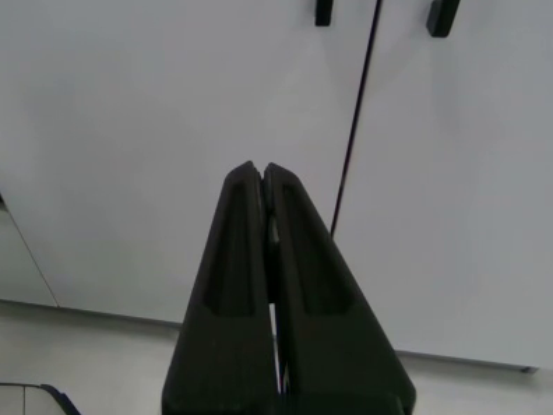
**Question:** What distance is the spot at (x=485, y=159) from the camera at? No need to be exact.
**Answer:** 41 centimeters

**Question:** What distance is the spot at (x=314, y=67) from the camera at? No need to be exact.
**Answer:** 36 centimeters

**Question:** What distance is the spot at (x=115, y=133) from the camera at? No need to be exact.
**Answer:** 42 centimeters

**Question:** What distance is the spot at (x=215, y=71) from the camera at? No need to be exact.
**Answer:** 37 centimeters

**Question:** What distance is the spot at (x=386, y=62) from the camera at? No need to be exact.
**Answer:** 35 centimeters

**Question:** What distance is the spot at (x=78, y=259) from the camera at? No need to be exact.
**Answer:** 58 centimeters

